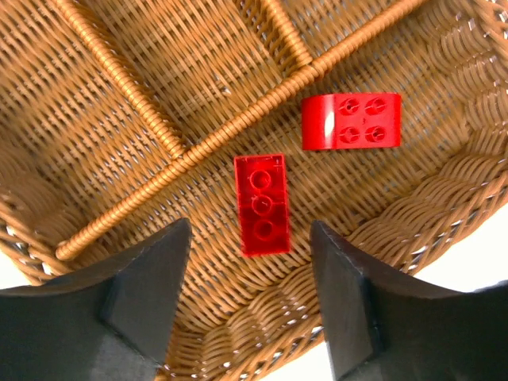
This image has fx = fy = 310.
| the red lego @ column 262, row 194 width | 3.2 cm |
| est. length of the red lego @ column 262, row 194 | 6.5 cm |
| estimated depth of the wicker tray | 15.7 cm |
